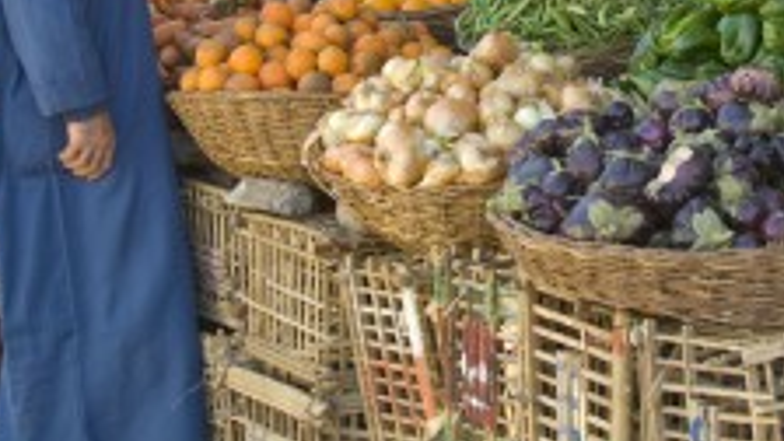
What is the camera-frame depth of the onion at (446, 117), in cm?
380.1
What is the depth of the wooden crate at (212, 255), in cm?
454.7
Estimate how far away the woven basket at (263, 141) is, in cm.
428.1
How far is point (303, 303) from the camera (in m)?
4.203
